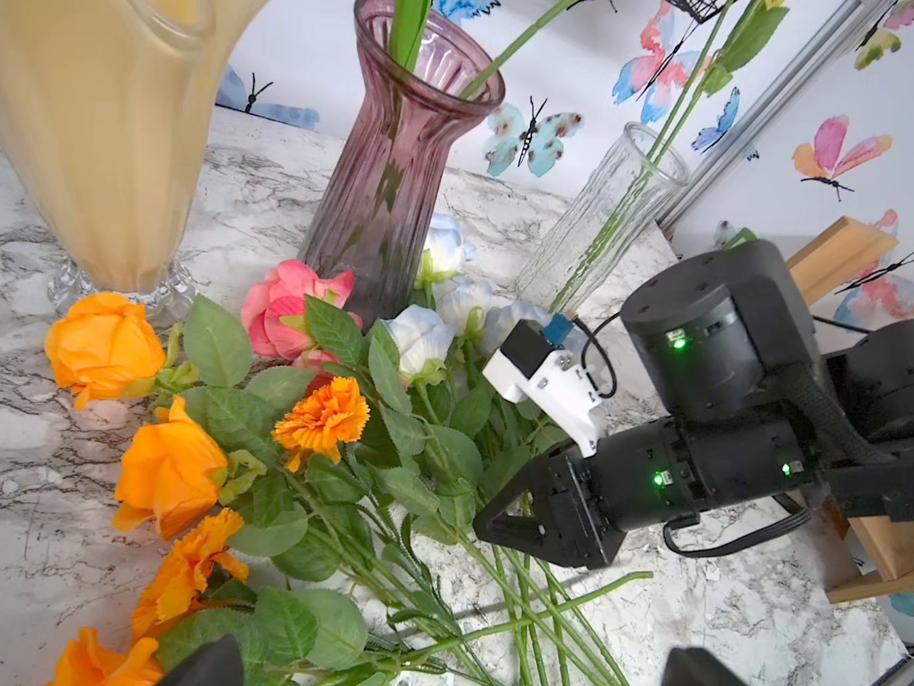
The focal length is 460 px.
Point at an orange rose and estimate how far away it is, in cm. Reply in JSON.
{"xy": [102, 344], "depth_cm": 26.2}
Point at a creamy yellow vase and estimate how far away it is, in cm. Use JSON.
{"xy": [93, 72], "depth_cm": 18.1}
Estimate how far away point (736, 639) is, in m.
0.448
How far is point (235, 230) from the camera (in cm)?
41.7
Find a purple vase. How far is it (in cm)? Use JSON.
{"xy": [370, 225], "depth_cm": 33.3}
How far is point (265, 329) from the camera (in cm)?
33.0
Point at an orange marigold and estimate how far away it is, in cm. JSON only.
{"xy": [324, 421], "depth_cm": 28.1}
